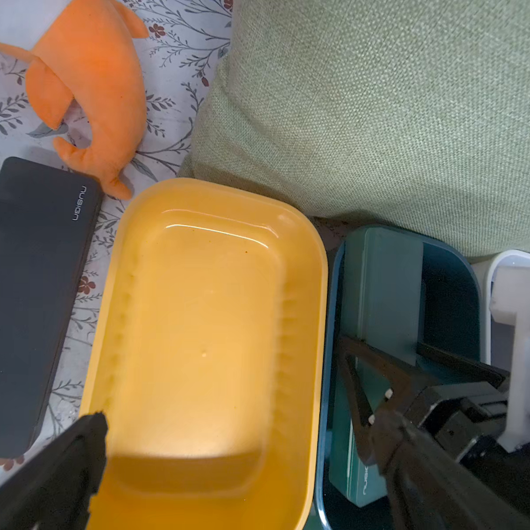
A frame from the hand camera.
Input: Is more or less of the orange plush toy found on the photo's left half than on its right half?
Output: more
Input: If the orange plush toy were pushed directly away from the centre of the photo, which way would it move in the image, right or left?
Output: left
